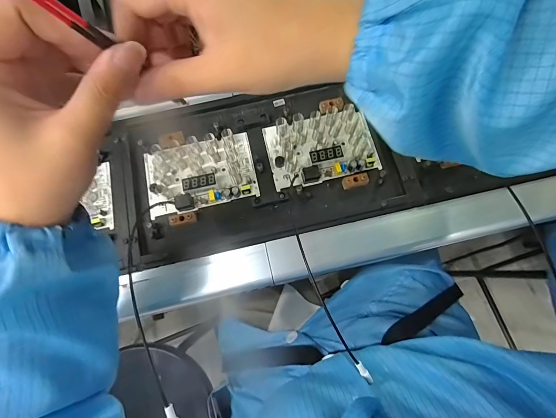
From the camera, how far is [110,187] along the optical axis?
1.281 feet

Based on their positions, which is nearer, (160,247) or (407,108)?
(407,108)

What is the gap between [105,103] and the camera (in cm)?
15.2

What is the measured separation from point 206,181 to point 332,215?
15.8 centimetres

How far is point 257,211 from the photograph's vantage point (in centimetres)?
38.0

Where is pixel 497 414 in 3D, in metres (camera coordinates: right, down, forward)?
(0.136, 0.127, 0.190)

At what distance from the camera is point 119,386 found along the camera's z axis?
1.973 feet

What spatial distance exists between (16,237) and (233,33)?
0.150 metres

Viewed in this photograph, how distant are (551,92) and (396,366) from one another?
24.0 centimetres

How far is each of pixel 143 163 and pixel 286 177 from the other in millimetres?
186

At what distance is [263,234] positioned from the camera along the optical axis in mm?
380

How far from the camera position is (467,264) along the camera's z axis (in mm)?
1100

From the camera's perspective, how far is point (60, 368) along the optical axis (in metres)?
0.203

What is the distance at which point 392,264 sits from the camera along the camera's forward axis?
0.556m

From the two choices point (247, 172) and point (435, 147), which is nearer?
point (435, 147)

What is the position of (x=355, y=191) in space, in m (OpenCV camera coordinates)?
(0.097, -0.021, 0.381)

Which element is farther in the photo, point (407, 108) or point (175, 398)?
point (175, 398)

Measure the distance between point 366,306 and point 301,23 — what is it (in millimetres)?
442

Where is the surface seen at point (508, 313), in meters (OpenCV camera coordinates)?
(0.849, 0.384, 1.132)

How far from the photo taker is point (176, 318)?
44.40 inches

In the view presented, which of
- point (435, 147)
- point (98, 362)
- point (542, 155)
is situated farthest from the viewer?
point (98, 362)

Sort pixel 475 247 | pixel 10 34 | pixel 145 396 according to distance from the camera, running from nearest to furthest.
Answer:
pixel 10 34, pixel 145 396, pixel 475 247

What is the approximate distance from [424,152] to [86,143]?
192 mm
